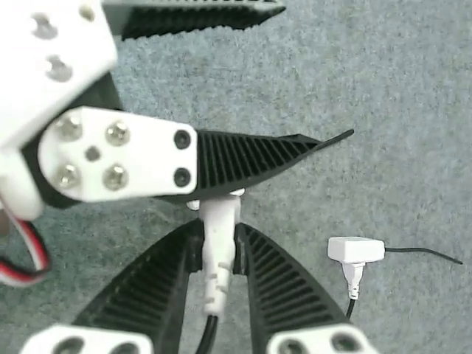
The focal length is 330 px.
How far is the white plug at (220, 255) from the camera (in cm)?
12.4
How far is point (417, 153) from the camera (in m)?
0.37
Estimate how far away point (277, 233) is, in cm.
31.4
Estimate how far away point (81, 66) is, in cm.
6.6
